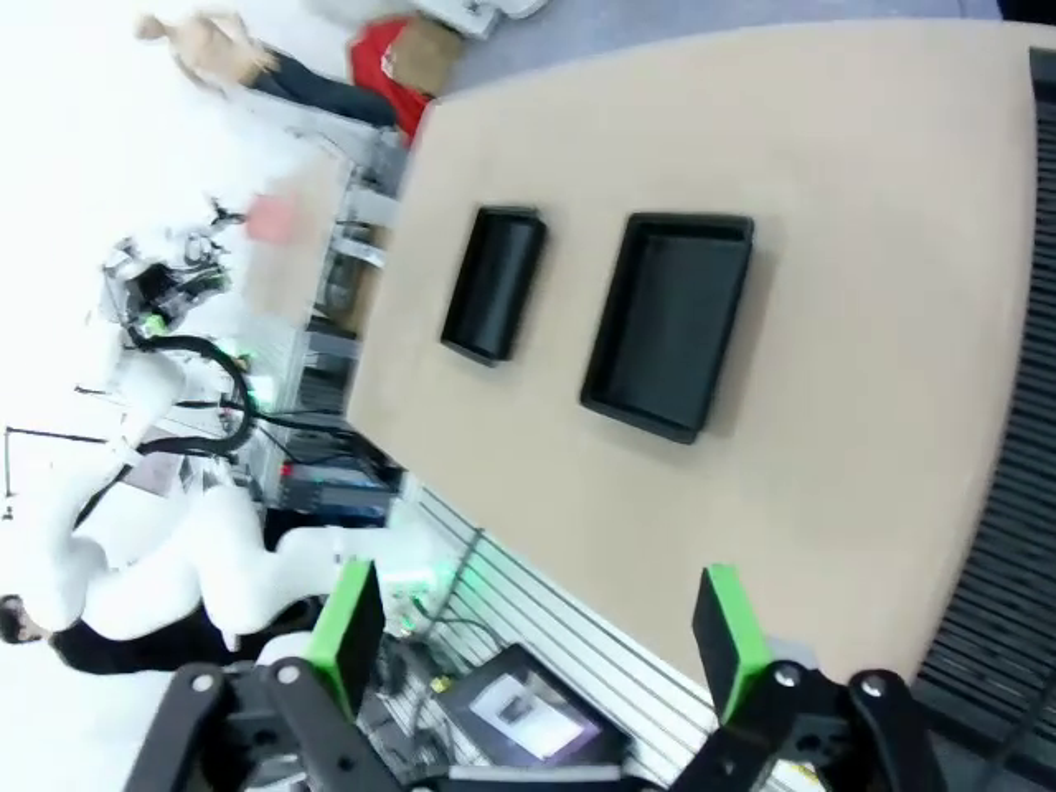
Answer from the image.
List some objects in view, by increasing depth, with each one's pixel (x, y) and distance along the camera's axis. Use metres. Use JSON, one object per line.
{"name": "black rectangular tray", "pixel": [677, 282], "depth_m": 0.518}
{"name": "black rectangular tray", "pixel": [490, 292], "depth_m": 0.737}
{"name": "mannequin", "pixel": [215, 50], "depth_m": 2.299}
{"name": "cardboard box", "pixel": [424, 55], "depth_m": 2.717}
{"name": "red bag", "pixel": [370, 65], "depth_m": 2.754}

